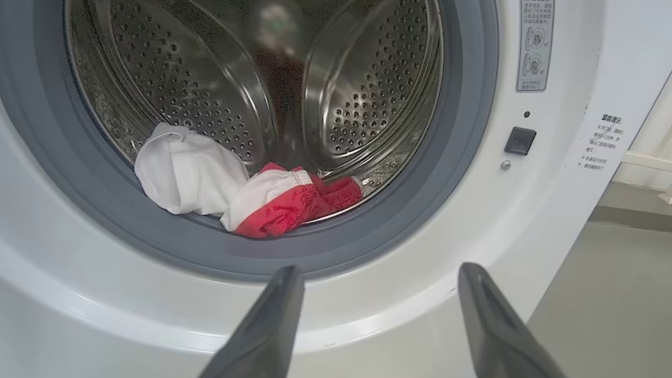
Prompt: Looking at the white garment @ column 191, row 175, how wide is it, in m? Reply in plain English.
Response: A gripper closing on the white garment @ column 191, row 175 needs an opening of about 0.090 m.

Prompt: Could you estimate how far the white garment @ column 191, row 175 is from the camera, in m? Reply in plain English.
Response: The white garment @ column 191, row 175 is at a depth of 0.361 m.

